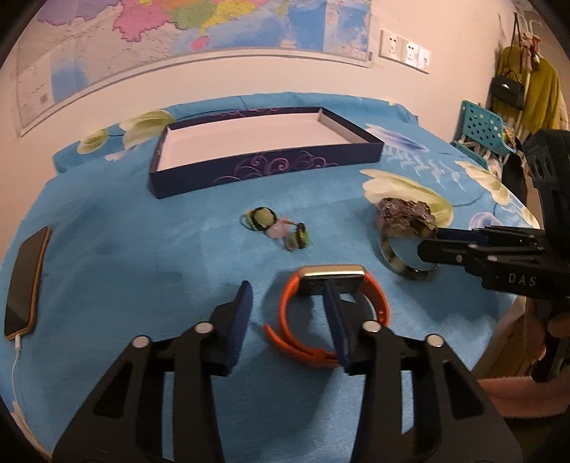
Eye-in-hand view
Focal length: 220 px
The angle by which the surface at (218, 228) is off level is 0°.
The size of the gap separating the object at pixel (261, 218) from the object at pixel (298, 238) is 1.8 cm.
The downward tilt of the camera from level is 46°.
